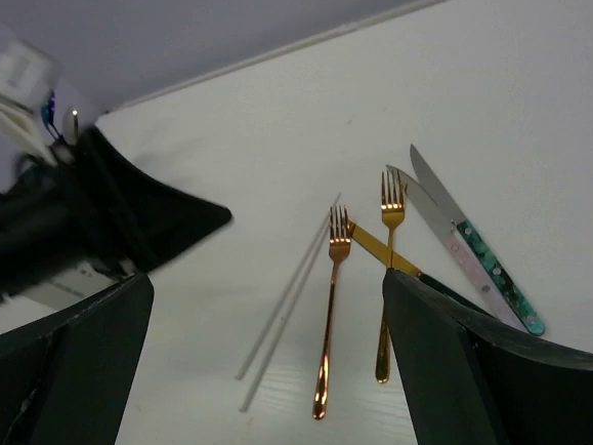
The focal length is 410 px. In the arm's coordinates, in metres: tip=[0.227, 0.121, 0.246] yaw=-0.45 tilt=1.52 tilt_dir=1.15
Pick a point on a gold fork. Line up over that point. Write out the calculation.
Gold fork: at (338, 220)
Where the gripper would land: (420, 410)
Offset right in the image ≈ -0.047 m
Offset up in the image ≈ 0.199 m
Image right, in the arm's axes = (cos(yaw), sin(yaw)) = (cos(-0.45), sin(-0.45)) = (0.900, -0.435)
Image up, in the arm's axes = (-sin(yaw), cos(yaw)) = (0.435, 0.900)
Move = offset right * image right + offset up * image up = -0.047 * (0.900, -0.435) + 0.199 * (0.435, 0.900) = (0.044, 0.200) m
New position = tip + move = (0.227, 0.121) + (0.044, 0.200) = (0.271, 0.321) m
Length of the move = sqrt(0.044^2 + 0.200^2) = 0.205 m
Lined up to begin with (within 0.02 m)? 0.205 >= 0.02, so no
